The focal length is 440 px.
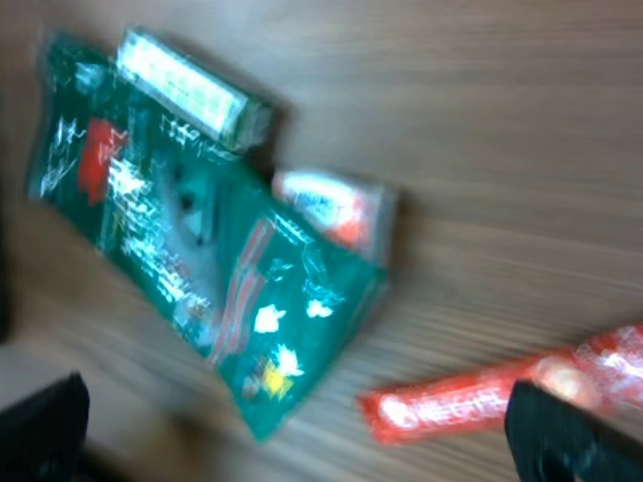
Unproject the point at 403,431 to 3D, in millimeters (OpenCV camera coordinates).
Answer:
(45, 104, 239)

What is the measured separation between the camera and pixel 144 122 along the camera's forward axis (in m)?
0.268

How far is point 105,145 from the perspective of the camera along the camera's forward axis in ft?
0.965

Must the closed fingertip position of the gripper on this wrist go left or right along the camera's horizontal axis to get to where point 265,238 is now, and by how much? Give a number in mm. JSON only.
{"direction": "left", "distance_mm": 23}

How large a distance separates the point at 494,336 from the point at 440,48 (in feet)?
0.466

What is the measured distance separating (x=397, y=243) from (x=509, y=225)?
0.055m

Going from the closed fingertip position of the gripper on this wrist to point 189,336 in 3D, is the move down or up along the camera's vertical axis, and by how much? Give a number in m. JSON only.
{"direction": "down", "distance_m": 0.030}

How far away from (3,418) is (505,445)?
0.229m

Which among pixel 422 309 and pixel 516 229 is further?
pixel 422 309

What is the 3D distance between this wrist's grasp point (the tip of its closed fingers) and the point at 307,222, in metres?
0.129

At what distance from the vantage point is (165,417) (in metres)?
0.342

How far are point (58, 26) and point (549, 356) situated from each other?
39.3 cm

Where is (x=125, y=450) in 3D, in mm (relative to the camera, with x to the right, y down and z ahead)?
(-174, 186, 374)

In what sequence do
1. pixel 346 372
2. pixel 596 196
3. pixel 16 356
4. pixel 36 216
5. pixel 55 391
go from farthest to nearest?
pixel 16 356
pixel 36 216
pixel 346 372
pixel 596 196
pixel 55 391

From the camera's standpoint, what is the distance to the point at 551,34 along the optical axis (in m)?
0.188

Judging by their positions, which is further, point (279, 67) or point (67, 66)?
point (67, 66)

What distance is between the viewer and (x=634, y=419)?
0.658 feet

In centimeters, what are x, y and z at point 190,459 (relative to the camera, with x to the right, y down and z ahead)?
(-10.3, 17.3, 33.7)

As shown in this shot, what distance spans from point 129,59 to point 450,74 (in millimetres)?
183

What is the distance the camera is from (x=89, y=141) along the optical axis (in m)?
0.301

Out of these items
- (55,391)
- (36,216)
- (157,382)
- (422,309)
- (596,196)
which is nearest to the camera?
(55,391)

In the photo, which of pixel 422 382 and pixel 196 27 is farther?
pixel 196 27

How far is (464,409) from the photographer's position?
221 mm

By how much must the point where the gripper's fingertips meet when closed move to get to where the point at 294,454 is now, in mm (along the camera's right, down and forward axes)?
(-13, 109, 195)

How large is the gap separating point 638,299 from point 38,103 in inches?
16.69

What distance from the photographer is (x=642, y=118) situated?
18.0cm

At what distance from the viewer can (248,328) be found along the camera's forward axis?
24.2 cm
